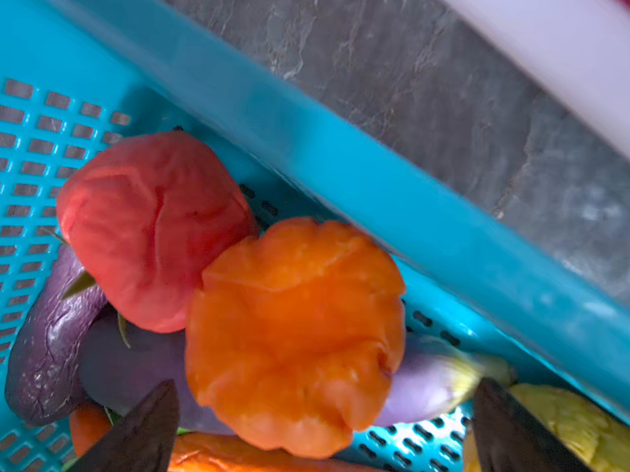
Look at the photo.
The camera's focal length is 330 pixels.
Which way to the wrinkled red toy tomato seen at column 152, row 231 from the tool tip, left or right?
It's left for the wrinkled red toy tomato seen at column 152, row 231.
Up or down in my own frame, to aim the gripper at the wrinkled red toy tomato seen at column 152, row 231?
In the gripper's frame, pointing straight at the wrinkled red toy tomato seen at column 152, row 231 requires the gripper to move up.
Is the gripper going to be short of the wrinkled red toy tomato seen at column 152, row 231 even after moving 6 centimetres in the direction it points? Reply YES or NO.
NO
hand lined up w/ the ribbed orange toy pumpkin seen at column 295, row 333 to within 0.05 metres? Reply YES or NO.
YES
